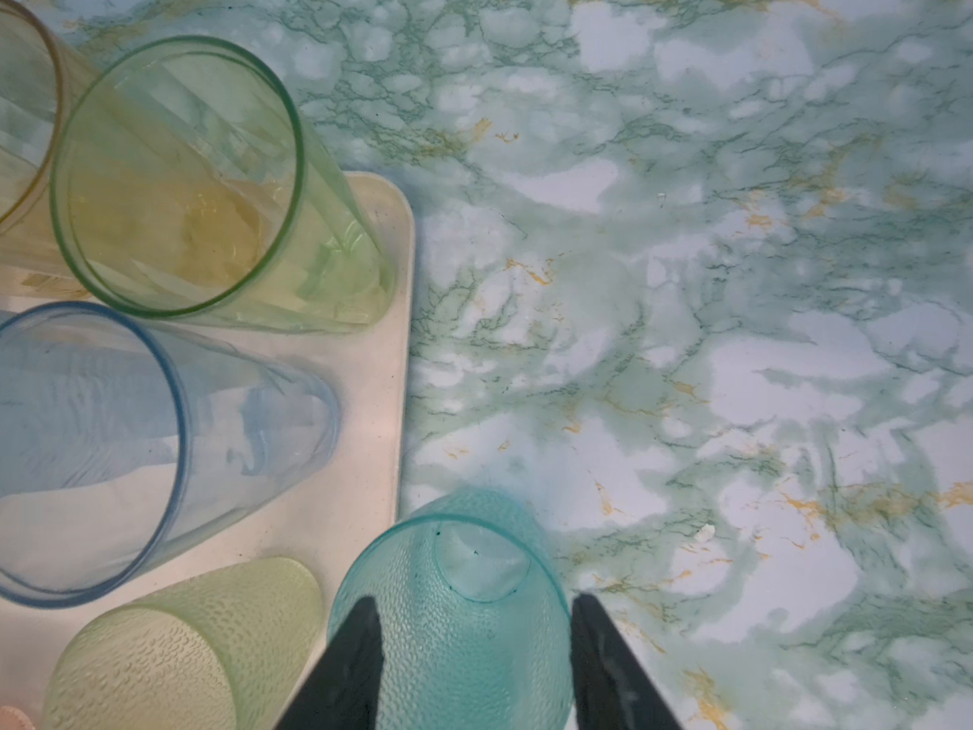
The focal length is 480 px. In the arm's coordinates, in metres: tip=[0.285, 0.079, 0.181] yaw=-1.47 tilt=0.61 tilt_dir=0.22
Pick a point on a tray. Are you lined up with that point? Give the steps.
Tray: at (0, 641)
Where the gripper would land, going straight down: (489, 497)
Offset right in the picture ≈ -0.291 m
Offset up in the picture ≈ -0.085 m
Picture right, in the arm's axes = (cos(yaw), sin(yaw)) = (cos(-1.47), sin(-1.47)) = (0.101, -0.995)
Picture up, in the arm's axes = (-sin(yaw), cos(yaw)) = (0.995, 0.101)
Move = offset right × picture right + offset up × picture up = -0.291 × (0.101, -0.995) + (-0.085) × (0.995, 0.101) = (-0.114, 0.281) m
Goal = tip + move = (0.285, 0.079) + (-0.114, 0.281) = (0.171, 0.360) m
Length of the move = √((-0.114)² + 0.281²) = 0.303 m
Lined up (within 0.02 m)? 0.303 ≥ 0.02, so no
